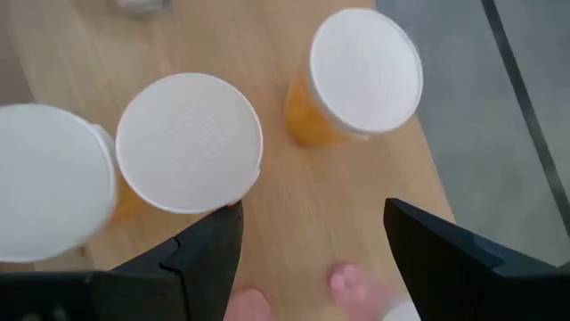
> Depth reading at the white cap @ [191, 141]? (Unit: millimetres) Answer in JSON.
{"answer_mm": 91}
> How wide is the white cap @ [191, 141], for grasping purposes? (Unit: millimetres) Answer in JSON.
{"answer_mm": 44}
